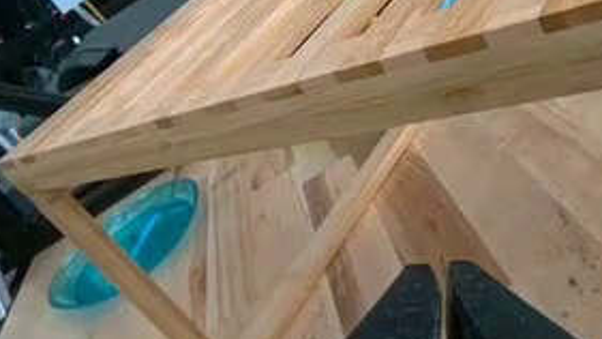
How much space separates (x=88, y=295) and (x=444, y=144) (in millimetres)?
328

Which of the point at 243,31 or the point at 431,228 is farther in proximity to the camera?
the point at 431,228

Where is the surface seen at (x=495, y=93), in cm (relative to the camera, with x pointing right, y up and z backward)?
(4.1, 1.6, -14.2)

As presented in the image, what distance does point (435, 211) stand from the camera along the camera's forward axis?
0.41 metres

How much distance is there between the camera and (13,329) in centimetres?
66.2

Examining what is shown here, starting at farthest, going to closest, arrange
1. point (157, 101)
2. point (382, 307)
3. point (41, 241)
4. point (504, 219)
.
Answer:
point (41, 241) → point (504, 219) → point (157, 101) → point (382, 307)

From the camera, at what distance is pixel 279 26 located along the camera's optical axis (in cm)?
23.6

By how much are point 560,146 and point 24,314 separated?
519 millimetres

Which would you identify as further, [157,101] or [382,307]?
[157,101]

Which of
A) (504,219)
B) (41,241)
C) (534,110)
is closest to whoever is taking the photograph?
(504,219)

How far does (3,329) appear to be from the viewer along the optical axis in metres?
0.68

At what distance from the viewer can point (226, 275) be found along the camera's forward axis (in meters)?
0.51

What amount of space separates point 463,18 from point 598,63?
0.03 m

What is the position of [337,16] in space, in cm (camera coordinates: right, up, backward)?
(1.1, 4.5, -20.5)

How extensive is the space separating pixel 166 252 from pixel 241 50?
0.39 metres

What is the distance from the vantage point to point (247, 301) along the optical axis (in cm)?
45.8

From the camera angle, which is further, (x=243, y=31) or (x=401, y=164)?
(x=401, y=164)

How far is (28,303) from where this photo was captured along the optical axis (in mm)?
693

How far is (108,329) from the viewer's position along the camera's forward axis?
545 mm

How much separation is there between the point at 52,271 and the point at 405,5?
24.95 inches

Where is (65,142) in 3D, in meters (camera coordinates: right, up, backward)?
(-0.090, 0.010, -0.280)

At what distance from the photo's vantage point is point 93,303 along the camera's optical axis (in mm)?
600

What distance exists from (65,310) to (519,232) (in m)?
0.42
